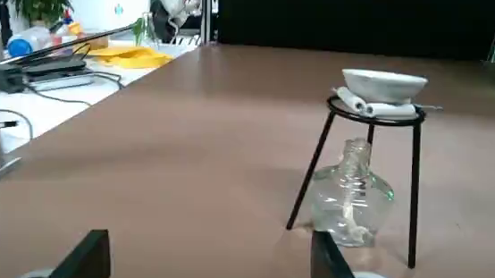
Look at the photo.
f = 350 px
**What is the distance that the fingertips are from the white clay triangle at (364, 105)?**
17.2 centimetres

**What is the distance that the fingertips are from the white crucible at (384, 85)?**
18.3 centimetres

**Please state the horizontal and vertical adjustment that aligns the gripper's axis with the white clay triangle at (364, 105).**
right 11.0 centimetres, then up 4.9 centimetres

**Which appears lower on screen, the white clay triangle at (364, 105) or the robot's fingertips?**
the robot's fingertips

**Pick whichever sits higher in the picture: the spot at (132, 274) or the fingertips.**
the fingertips

